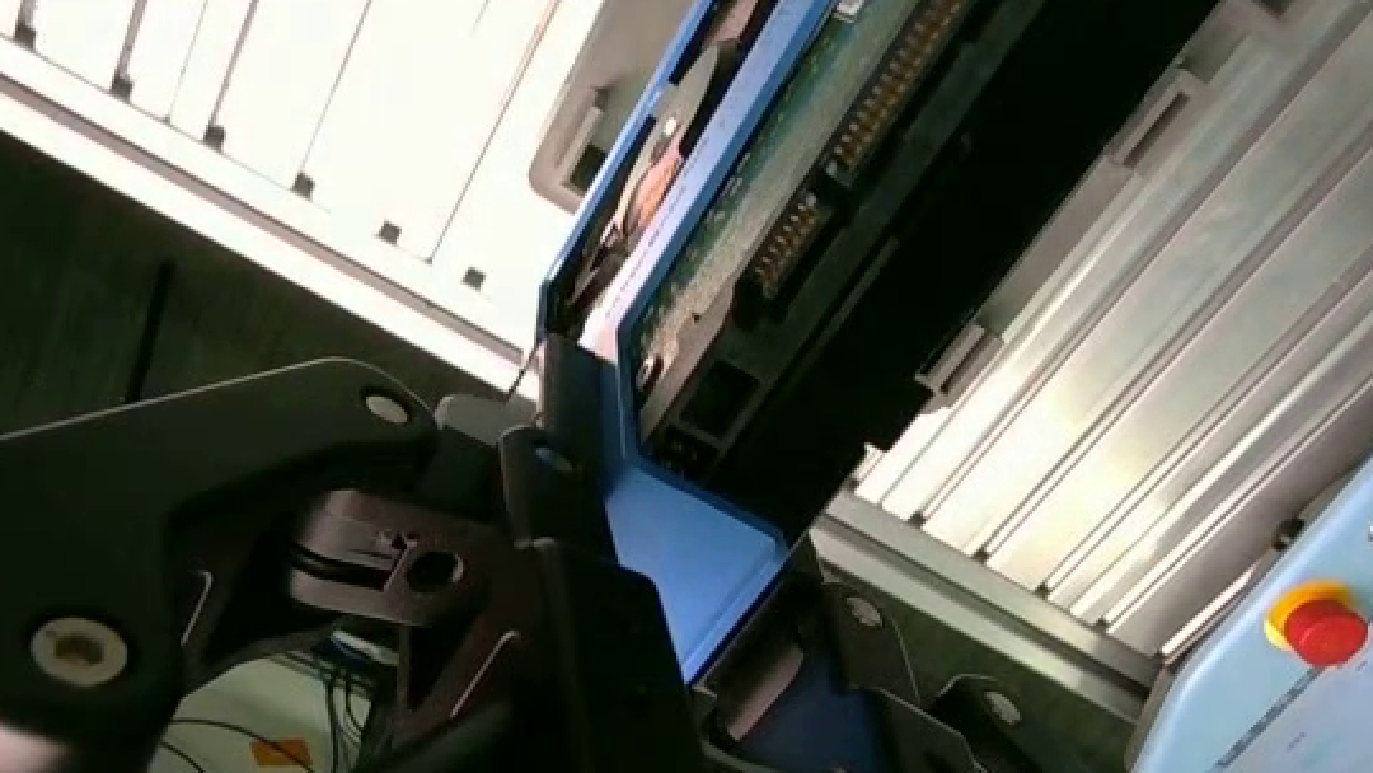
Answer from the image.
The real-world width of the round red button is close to thirty-five millimetres.
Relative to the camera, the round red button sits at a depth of four hundred thirty-four millimetres.
